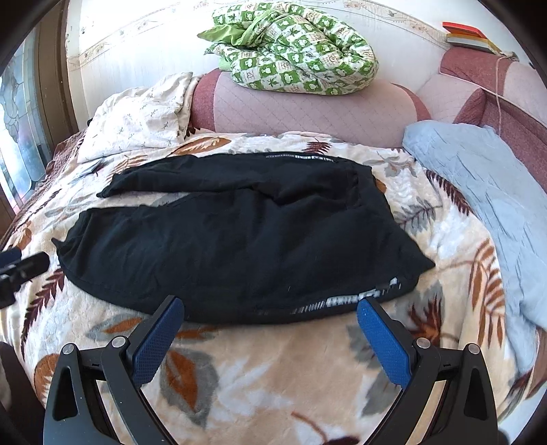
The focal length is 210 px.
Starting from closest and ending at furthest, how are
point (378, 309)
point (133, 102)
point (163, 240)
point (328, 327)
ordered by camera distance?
point (378, 309) → point (328, 327) → point (163, 240) → point (133, 102)

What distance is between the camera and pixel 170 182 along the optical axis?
299 millimetres

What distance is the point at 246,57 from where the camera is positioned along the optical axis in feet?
1.31

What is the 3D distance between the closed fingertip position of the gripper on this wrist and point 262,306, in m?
0.04

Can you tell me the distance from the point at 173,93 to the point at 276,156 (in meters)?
0.44

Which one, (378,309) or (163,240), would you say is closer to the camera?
(378,309)

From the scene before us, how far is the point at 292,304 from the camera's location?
16.6 cm

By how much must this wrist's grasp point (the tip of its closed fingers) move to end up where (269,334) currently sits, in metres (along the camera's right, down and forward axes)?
(-0.002, 0.046, 0.033)

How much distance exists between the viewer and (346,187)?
0.30 m

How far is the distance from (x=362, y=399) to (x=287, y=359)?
0.07 metres

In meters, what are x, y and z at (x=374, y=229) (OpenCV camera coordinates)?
(0.123, -0.007, 0.227)

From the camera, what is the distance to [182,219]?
253 mm

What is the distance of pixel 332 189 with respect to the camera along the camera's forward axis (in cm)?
29.1

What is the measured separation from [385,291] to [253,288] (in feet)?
0.40

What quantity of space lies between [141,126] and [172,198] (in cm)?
33.1

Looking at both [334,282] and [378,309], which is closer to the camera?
[378,309]

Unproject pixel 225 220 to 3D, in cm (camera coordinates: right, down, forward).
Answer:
(-5.4, -1.8, 25.2)

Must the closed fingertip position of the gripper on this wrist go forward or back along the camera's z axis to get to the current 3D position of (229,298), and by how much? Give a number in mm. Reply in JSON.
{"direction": "forward", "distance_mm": 47}

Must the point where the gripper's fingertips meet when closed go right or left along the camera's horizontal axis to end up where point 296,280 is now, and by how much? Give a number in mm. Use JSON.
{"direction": "right", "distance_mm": 23}

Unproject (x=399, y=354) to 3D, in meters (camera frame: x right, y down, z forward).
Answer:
(0.050, 0.046, 0.061)

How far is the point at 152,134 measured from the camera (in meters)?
0.45

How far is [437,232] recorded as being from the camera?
0.25 meters

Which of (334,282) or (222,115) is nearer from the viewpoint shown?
(334,282)

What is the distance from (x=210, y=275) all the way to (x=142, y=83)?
3.405 feet

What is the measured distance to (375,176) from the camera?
1.211ft

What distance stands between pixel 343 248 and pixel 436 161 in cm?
38.6

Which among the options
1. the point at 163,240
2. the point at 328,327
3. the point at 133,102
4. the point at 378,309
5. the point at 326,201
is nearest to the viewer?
the point at 378,309
